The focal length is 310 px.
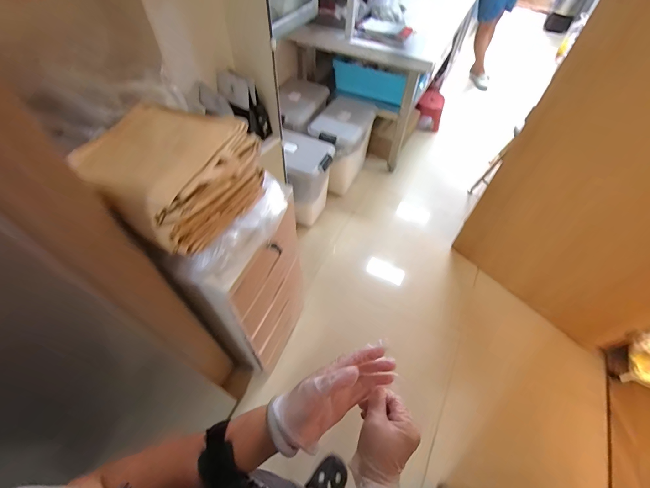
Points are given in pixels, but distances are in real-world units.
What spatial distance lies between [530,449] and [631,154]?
1.249 meters

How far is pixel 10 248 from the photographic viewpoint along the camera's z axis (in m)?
0.491

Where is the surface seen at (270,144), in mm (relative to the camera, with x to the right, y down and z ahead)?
(-245, -452, 1386)

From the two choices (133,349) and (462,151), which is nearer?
(133,349)

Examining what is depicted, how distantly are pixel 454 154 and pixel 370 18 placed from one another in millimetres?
1207

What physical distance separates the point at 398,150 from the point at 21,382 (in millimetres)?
2154

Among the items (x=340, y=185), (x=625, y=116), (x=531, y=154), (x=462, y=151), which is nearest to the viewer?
(x=625, y=116)

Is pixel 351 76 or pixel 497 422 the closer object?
pixel 497 422

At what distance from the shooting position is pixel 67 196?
0.480 m

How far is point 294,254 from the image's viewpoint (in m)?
1.189

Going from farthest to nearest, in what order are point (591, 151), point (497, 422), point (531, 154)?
1. point (497, 422)
2. point (531, 154)
3. point (591, 151)

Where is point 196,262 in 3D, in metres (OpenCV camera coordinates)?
(-0.311, 0.046, 0.738)

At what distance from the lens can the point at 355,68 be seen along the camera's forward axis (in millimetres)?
2033

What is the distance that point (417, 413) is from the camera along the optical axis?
142.5 cm

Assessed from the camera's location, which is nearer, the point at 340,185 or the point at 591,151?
the point at 591,151

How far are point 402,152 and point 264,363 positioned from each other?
6.368ft

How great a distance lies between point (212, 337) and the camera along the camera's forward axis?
1.086 metres

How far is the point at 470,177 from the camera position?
7.592ft

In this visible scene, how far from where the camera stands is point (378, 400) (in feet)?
1.307

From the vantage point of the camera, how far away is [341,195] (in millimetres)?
2144

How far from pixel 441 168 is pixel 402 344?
141.7 cm

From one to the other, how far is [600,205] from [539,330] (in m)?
0.740

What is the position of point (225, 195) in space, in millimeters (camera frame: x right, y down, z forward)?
(-223, -108, 684)
